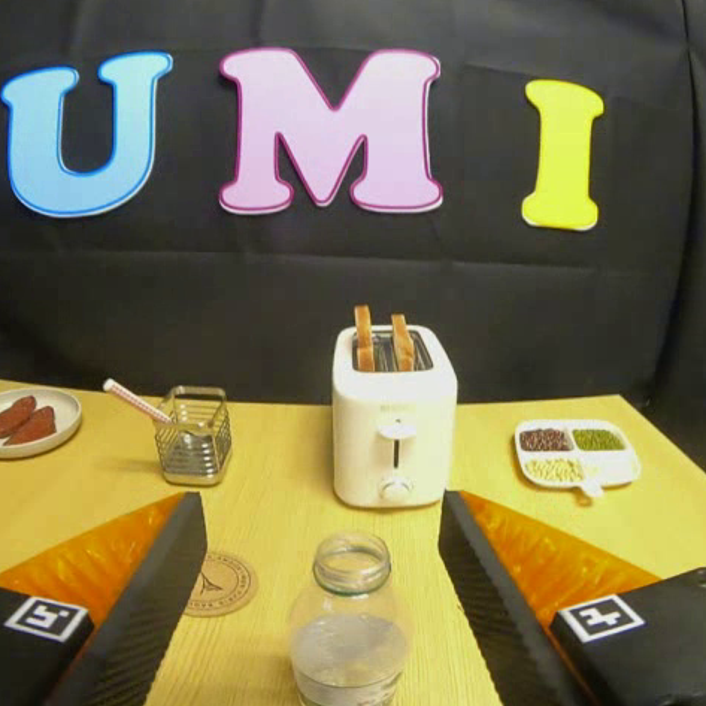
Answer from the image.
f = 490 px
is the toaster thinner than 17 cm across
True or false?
true

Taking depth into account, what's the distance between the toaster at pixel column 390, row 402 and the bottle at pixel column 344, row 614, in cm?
26.7 cm

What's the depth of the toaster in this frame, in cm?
42.7 cm

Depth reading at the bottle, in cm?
16.9 cm

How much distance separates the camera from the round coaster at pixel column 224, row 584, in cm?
33.6 cm

